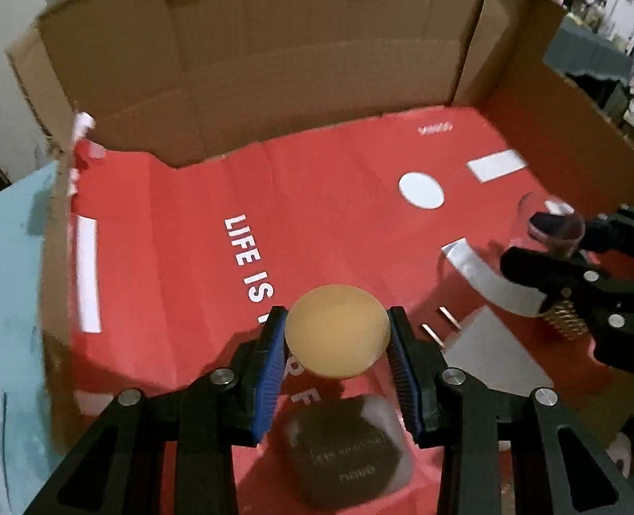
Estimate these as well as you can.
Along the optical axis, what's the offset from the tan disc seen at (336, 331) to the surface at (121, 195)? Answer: 4.2cm
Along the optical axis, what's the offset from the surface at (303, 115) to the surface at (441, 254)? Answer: -3.0cm
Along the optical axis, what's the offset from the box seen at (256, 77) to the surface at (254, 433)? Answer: -9.6cm
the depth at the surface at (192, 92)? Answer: 15.4cm
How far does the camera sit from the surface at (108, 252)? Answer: 13.0cm
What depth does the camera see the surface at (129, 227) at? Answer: 14.3cm
